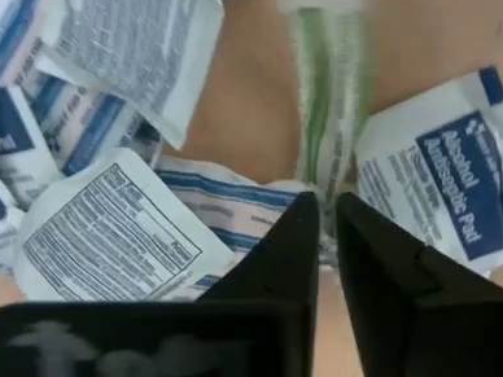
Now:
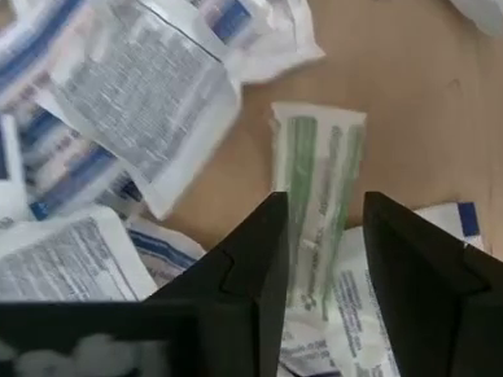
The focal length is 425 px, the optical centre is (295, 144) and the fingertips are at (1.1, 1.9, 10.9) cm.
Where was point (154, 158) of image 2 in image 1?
[157, 89]
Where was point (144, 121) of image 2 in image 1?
[137, 54]
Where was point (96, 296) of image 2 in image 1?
[142, 239]
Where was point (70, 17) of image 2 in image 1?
out of view
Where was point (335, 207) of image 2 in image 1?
[351, 100]
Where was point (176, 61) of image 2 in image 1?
out of view
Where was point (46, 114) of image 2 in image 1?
[50, 79]
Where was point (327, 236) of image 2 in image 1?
[349, 130]
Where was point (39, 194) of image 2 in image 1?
[66, 157]
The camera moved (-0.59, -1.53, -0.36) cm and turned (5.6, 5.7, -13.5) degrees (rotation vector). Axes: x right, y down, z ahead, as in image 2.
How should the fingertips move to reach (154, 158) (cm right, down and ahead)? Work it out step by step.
Same point in image 1: (157, 89)
Lens distortion: small
With the camera's turn undone = (157, 89) rotated by (-5.6, -5.7, 13.5) degrees = (123, 93)
Disparity in y = 93 - 158 = -65 px
Pixels from centre = 93 - 144 = -51 px
Depth = (focal length · move down - pixels from centre · move ahead) / disparity = (425 · (-1.53) - (-51) · (-0.36)) / (-65) = (-650.25 - 18.36) / (-65) = -668.61 / (-65) = 10.3 cm
Right of the camera = (x - centre x) · depth / focal length = (154 - 295) · 10.3 / 425 = -3.4 cm
Down from the camera = (y - centre y) · depth / focal length = (158 - 144) · 10.3 / 425 = 0.3 cm
Offset = (right, down, depth) - fingertips = (-3.4, 0.3, 10.3) - (1.1, 1.9, 10.9) = (-4.5, -1.6, -0.6) cm
Is that point where the fingertips would close? maybe
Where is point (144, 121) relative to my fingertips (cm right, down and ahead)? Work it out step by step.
Same point in image 1: (137, 54)
Lens distortion: small
With the camera's turn undone = (137, 54) rotated by (-5.6, -5.7, 13.5) degrees = (113, 54)
Disparity in y = 54 - 121 = -67 px
Pixels from centre = 54 - 144 = -90 px
Depth = (focal length · move down - pixels from centre · move ahead) / disparity = (425 · (-1.53) - (-90) · (-0.36)) / (-67) = (-650.25 - 32.4) / (-67) = -682.65 / (-67) = 10.2 cm
Right of the camera = (x - centre x) · depth / focal length = (144 - 295) · 10.2 / 425 = -3.6 cm
Down from the camera = (y - centre y) · depth / focal length = (121 - 144) · 10.2 / 425 = -0.6 cm
Offset = (right, down, depth) - fingertips = (-3.6, -0.6, 10.2) - (1.1, 1.9, 10.9) = (-4.7, -2.5, -0.7) cm
Is that point where the fingertips would close? no
